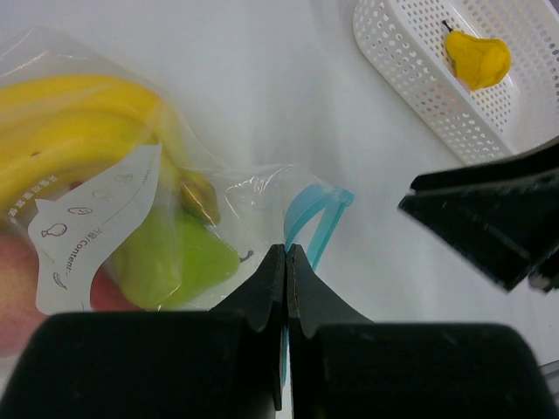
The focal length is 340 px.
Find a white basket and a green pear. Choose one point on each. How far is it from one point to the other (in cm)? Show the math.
White basket: pixel (503, 120), depth ≈ 51.1 cm
Green pear: pixel (171, 259), depth ≈ 22.6 cm
Gap in the image plane ≈ 44.0 cm
Depth gap = 51.1 - 22.6 = 28.5 cm
Straight-line distance = sqrt(gap in the image plane^2 + depth gap^2) = sqrt(44.0^2 + 28.5^2) = 52.4 cm
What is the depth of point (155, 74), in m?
0.303
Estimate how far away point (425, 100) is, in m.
0.396
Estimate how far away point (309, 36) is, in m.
0.379
